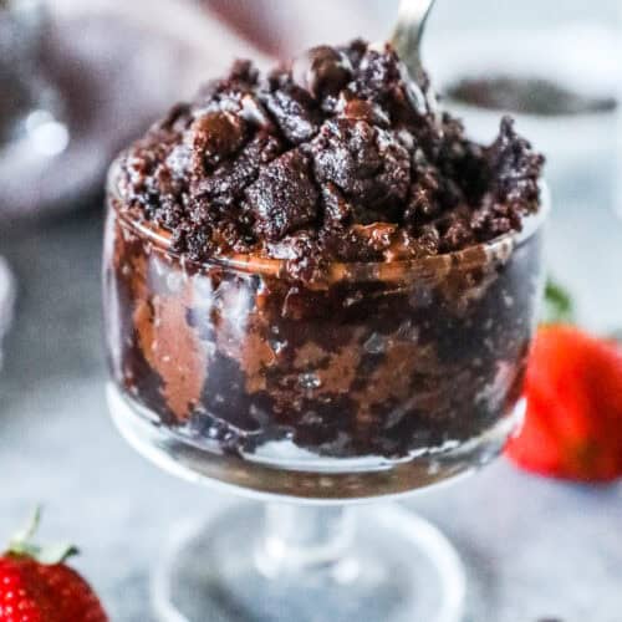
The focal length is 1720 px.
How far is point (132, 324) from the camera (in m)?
0.333
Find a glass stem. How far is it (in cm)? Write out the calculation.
Location: (302, 538)
Endpoints: (256, 549), (353, 525)
Size in the image = sqrt((353 - 256)**2 + (549 - 525)**2) = 100 px
Physical size ~ 2.3 cm
Depth = focal length * physical size / size in the image = 1720 * 2.3 / 100 = 39.6 cm
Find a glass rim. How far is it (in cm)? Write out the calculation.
Location: (341, 268)
Endpoints: (110, 208), (539, 230)
Size in the image = sqrt((539 - 110)**2 + (230 - 208)**2) = 430 px
Physical size ~ 7.8 cm
Depth = focal length * physical size / size in the image = 1720 * 7.8 / 430 = 31.2 cm
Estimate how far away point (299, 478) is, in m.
0.329
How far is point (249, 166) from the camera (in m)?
0.319
